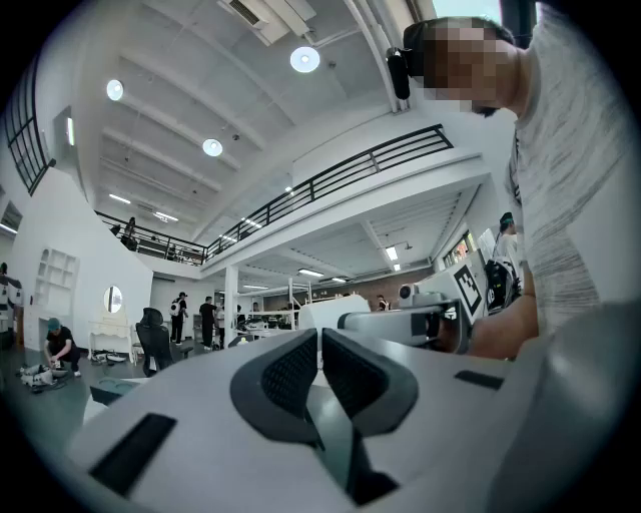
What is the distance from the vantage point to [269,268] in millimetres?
5099

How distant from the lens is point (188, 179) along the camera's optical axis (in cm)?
460.5

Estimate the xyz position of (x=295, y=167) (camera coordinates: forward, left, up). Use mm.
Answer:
(3510, 622, 2266)

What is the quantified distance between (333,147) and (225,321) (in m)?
4.865

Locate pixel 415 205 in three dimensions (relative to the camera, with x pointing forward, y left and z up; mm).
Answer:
(2257, -1613, 861)

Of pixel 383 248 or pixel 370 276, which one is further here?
pixel 370 276

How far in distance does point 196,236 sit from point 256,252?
6201 millimetres

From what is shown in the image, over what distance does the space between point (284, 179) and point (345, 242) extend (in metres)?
3.513

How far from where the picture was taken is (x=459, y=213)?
2399 millimetres

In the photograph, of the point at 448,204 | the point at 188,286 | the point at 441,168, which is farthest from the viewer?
the point at 188,286

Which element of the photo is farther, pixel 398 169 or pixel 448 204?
pixel 448 204

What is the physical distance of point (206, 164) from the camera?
14.104 ft

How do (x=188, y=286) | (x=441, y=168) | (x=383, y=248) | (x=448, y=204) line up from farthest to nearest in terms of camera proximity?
(x=188, y=286) > (x=383, y=248) > (x=448, y=204) > (x=441, y=168)

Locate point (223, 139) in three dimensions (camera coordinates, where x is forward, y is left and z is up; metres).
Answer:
(3.630, 3.087, 3.741)

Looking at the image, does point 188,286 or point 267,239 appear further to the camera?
point 188,286

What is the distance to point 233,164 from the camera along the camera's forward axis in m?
4.470

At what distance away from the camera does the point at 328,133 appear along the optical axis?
320.4 centimetres

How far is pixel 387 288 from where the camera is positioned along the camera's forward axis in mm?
6699

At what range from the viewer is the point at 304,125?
3.612m

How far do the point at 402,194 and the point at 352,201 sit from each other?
2.323 ft

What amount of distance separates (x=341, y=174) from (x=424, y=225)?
2.193 m

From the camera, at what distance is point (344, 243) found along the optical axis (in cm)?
366.0

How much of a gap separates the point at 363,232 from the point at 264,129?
4.301 m
